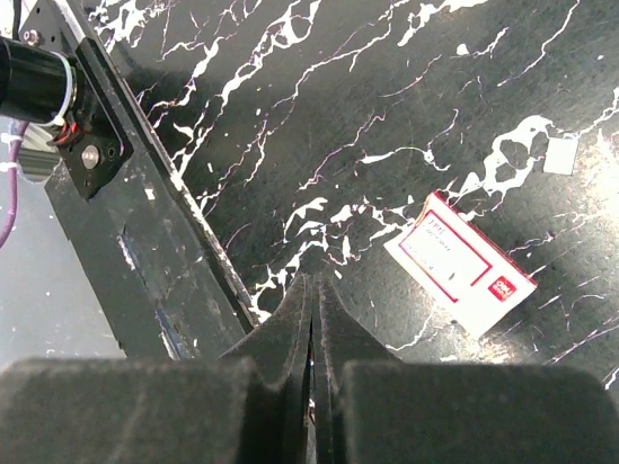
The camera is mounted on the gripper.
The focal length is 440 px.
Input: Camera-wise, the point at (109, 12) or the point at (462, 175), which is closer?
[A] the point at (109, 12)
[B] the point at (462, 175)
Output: [B] the point at (462, 175)
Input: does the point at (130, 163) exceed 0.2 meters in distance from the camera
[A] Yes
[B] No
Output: [A] Yes
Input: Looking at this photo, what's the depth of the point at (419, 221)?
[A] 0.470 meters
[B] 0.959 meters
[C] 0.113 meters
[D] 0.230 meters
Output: [D] 0.230 meters
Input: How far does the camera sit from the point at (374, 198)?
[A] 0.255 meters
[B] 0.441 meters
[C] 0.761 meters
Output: [A] 0.255 meters
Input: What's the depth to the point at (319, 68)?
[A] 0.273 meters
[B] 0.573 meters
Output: [A] 0.273 meters
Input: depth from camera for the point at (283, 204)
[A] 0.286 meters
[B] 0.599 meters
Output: [A] 0.286 meters
